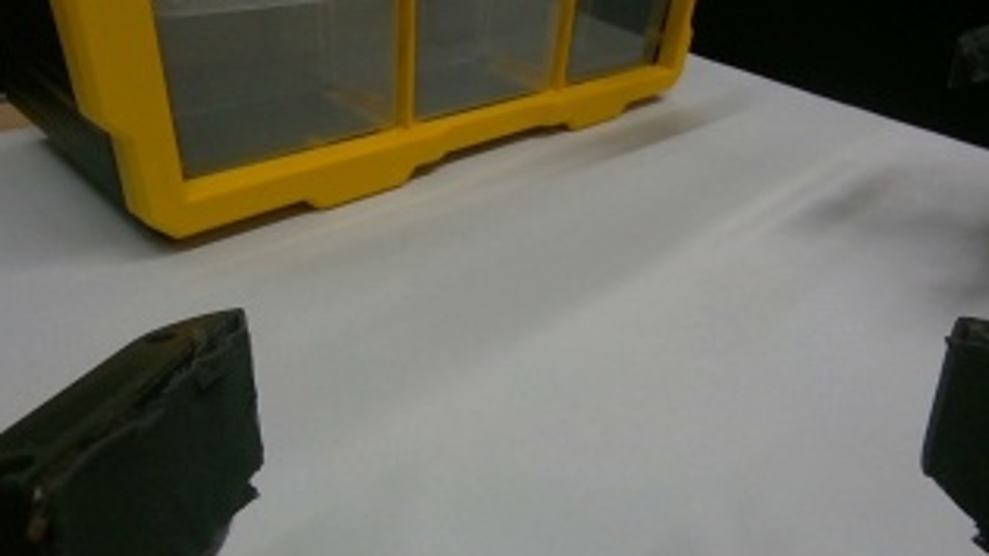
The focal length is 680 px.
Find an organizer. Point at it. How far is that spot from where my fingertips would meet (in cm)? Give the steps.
Where the fingertips would meet: pixel (585, 360), depth ≈ 11.4 cm
Organizer: pixel (252, 70), depth ≈ 27.7 cm
Forward = object depth − fingertip depth = 27.7 − 11.4 = 16.3 cm
Right of the fingertips ≈ -12.2 cm
Down from the fingertips ≈ -10.7 cm
Total distance = √(forward² + right² + down²) = √(16.3² + (-12.2)² + (-10.7)²) = 23.0 cm
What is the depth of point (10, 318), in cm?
23.5
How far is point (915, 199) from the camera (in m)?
0.421
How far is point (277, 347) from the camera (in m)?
0.241
